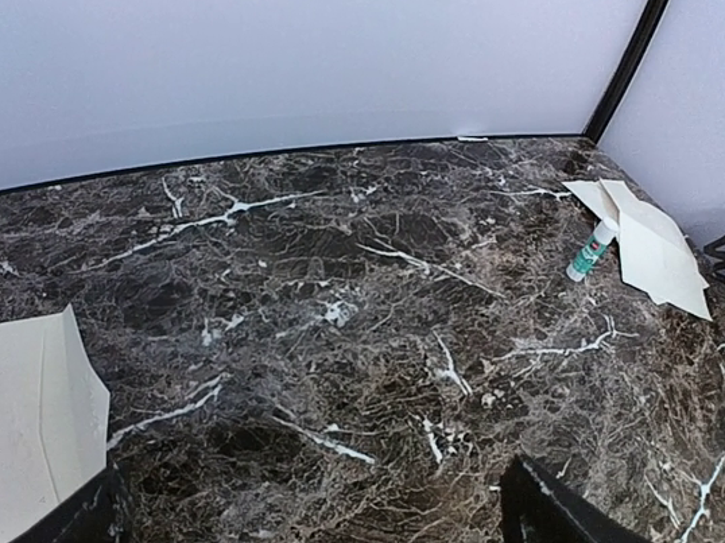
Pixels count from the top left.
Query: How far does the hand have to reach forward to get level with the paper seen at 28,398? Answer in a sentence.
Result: The forward distance from the fingertips along the tool axis to the paper seen at 28,398 is 16.4 cm.
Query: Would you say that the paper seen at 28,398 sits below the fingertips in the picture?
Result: No.
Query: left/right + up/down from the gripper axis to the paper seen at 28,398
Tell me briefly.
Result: Move 22.2 cm to the left and 14.4 cm down.
